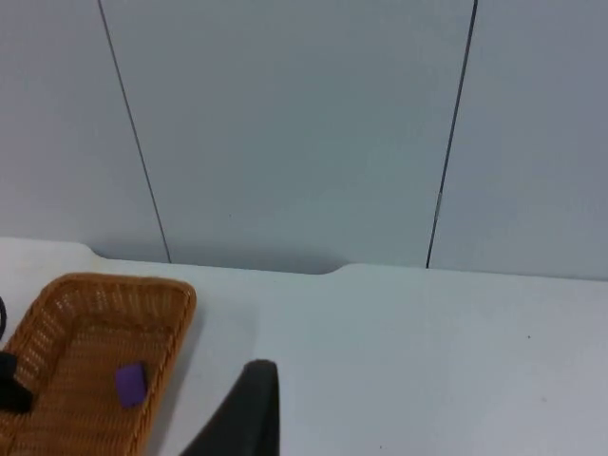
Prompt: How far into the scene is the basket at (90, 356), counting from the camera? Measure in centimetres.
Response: 74.1 cm.

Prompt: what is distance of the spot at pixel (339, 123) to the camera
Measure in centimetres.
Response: 68.3 cm.

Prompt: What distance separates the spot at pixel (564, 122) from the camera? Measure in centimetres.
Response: 64.0 cm.

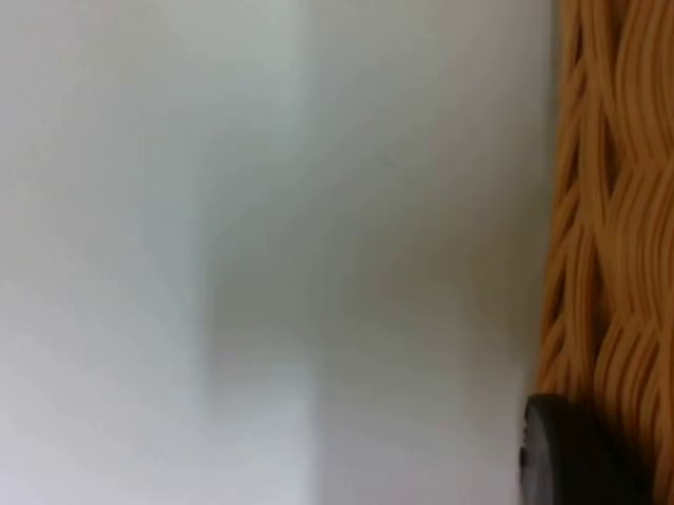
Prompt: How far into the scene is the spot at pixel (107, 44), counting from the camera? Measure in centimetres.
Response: 11.6 cm.

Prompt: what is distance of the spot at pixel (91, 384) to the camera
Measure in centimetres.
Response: 12.5 cm.

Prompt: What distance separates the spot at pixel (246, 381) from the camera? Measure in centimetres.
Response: 13.3 cm.

